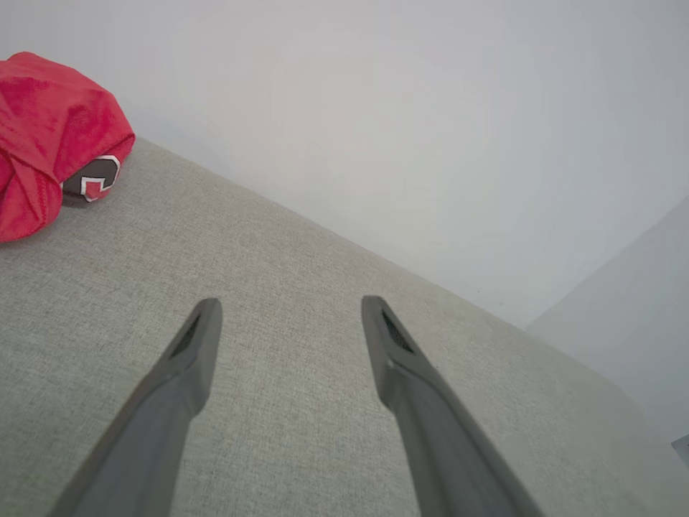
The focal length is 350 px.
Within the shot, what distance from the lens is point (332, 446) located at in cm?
21.0

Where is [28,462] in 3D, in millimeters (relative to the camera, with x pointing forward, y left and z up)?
(130, 133, -87)

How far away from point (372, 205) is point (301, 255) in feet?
1.006

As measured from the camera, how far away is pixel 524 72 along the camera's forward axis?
0.515 meters

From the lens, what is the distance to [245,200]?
0.364 metres

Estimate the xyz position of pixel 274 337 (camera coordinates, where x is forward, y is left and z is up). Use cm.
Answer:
(24.2, 4.9, -5.5)

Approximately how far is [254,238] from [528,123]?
47.3 centimetres

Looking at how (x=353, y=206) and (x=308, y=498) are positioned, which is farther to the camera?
(x=353, y=206)

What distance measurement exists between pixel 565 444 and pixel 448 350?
5.09 inches

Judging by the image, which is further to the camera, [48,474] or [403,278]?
[403,278]

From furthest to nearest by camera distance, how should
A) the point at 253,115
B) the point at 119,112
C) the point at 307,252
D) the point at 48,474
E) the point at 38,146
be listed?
the point at 253,115
the point at 307,252
the point at 119,112
the point at 38,146
the point at 48,474

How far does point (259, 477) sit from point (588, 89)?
649 mm

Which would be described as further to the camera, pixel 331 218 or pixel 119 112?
pixel 331 218

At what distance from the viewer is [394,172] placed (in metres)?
0.584

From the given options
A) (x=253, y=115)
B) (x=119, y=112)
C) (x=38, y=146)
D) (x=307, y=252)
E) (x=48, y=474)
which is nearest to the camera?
(x=48, y=474)

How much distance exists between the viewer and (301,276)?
1.017 feet

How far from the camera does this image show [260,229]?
13.15 inches

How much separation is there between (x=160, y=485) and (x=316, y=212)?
1.853ft

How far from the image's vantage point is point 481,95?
526 millimetres

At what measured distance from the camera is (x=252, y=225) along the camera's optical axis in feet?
1.091

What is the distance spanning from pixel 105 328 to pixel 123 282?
1.42 inches

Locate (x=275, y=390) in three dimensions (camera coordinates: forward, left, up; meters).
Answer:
(0.214, 0.043, -0.081)

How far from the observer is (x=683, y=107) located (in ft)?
1.893
